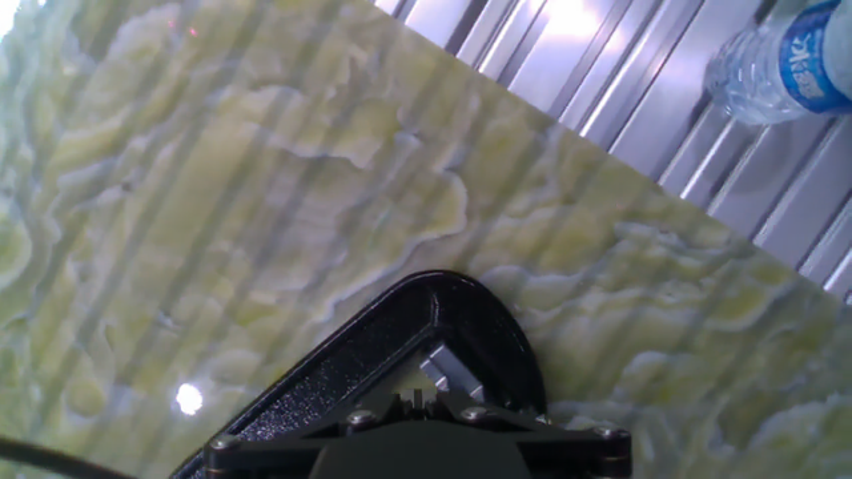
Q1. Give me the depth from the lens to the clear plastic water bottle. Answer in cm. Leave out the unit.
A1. 30.6

